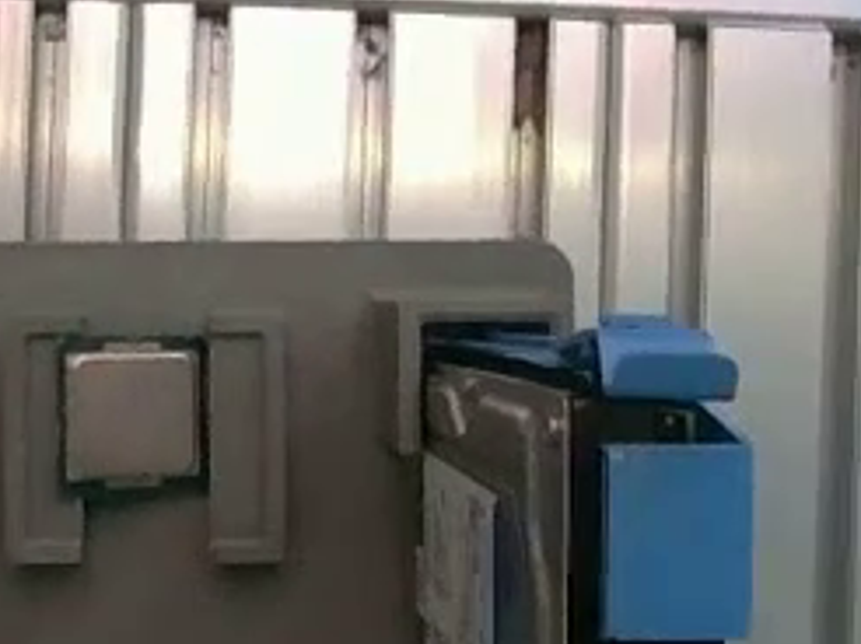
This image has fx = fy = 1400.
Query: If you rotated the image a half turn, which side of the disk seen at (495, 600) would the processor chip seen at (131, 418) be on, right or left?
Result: right
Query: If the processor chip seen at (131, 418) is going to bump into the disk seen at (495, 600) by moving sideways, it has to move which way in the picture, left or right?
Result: right
